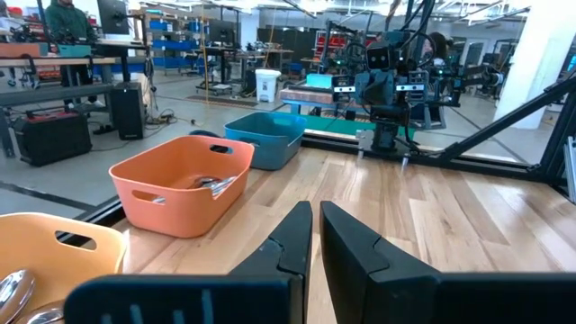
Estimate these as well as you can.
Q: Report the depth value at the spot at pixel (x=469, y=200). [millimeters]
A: 548 millimeters
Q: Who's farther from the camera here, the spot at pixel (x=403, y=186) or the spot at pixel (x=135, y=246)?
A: the spot at pixel (x=403, y=186)
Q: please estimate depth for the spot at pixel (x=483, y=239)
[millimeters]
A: 428 millimeters
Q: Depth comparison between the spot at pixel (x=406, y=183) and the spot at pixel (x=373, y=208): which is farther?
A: the spot at pixel (x=406, y=183)
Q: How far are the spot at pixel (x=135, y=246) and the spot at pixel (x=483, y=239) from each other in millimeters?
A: 484 millimeters
